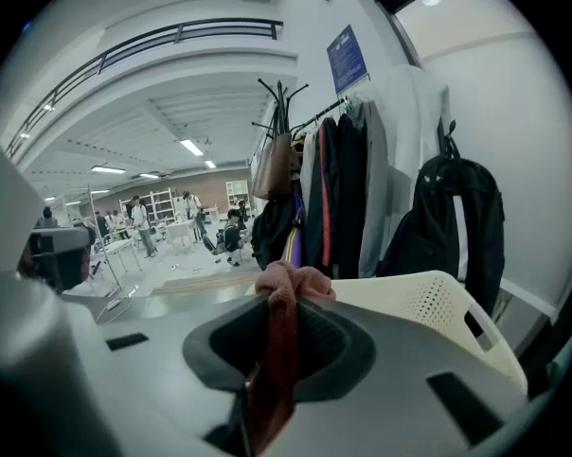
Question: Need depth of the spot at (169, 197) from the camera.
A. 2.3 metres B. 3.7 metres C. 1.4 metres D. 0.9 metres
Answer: B.

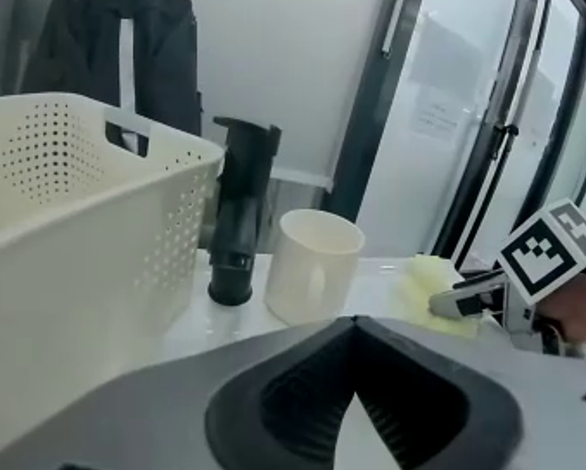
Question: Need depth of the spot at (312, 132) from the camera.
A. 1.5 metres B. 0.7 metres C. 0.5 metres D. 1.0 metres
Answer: D.

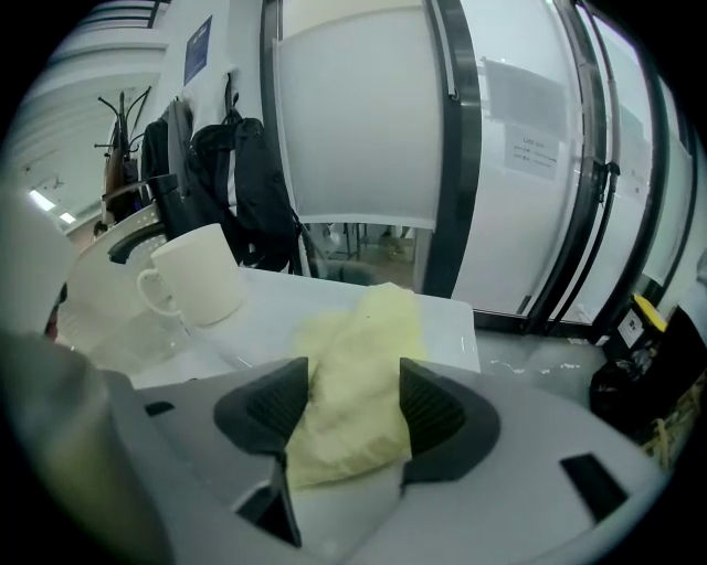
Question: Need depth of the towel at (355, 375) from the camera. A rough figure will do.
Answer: 0.1 metres

